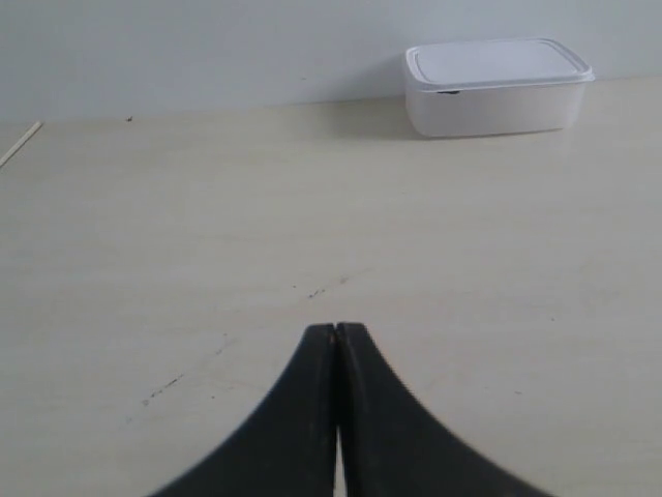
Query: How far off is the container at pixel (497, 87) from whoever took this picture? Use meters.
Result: The depth is 0.517 meters.
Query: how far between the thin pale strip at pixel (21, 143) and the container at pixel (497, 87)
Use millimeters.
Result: Around 553 millimeters.
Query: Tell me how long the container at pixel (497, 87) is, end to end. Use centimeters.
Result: Best guess, 18.5 centimeters.
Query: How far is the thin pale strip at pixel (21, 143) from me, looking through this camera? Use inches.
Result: 24.5 inches from the camera.
